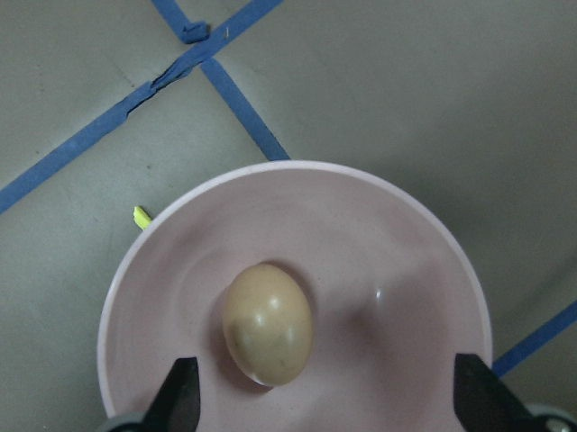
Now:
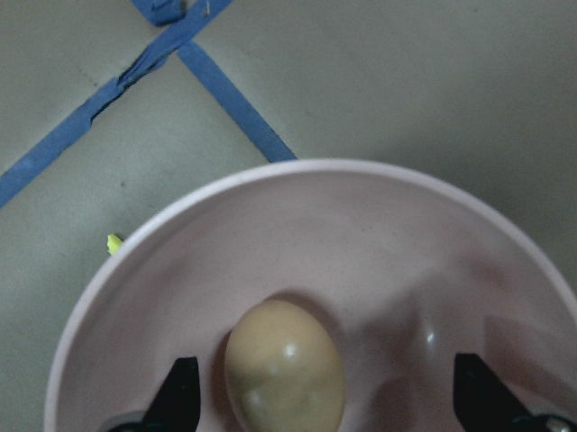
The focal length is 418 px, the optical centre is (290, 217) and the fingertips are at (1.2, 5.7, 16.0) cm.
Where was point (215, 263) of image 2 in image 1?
[220, 233]
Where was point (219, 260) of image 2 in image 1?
[224, 231]
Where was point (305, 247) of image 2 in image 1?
[290, 227]
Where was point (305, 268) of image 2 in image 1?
[289, 243]
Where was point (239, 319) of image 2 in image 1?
[235, 277]
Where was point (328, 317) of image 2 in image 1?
[305, 282]
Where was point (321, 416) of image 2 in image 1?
[293, 350]
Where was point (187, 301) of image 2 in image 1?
[197, 262]
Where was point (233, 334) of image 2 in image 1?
[230, 288]
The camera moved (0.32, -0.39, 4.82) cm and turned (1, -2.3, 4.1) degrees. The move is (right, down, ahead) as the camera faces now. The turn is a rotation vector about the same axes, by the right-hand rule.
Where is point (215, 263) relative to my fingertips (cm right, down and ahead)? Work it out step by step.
In image 1: (220, 233)
Lens distortion: small
Corrected for the turn = (220, 233) rotated by (-1, 2.3, -4.1) degrees = (239, 245)
Shift in x = 239 - 215 = 24 px
Pixels from centre = 239 - 290 = -51 px
Depth = (focal length * move right - pixels from centre * move ahead) / shift = (418 * 0.32 - (-51) * 4.82) / 24 = (133.76 - (-245.82)) / 24 = 379.58 / 24 = 15.8 cm
Right of the camera = (x - centre x) * depth / focal length = (215 - 290) * 15.8 / 418 = -2.8 cm
Down from the camera = (y - centre y) * depth / focal length = (263 - 217) * 15.8 / 418 = 1.7 cm
Offset = (right, down, depth) - fingertips = (-2.8, 1.7, 15.8) - (1.2, 5.7, 16.0) = (-4.0, -4.0, -0.2) cm
Between the fingers? no
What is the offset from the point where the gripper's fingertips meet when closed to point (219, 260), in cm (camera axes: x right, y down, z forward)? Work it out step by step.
In image 1: (224, 231)
Lens distortion: small
Corrected for the turn = (224, 231) rotated by (-1, 2.3, -4.1) degrees = (242, 242)
Shift in x = 242 - 219 = 23 px
Pixels from centre = 242 - 290 = -48 px
Depth = (focal length * move right - pixels from centre * move ahead) / shift = (418 * 0.32 - (-48) * 4.82) / 23 = (133.76 - (-231.36)) / 23 = 365.12 / 23 = 15.9 cm
Right of the camera = (x - centre x) * depth / focal length = (219 - 290) * 15.9 / 418 = -2.7 cm
Down from the camera = (y - centre y) * depth / focal length = (260 - 217) * 15.9 / 418 = 1.6 cm
Offset = (right, down, depth) - fingertips = (-2.7, 1.6, 15.9) - (1.2, 5.7, 16.0) = (-3.9, -4.1, -0.1) cm
Between the fingers? no
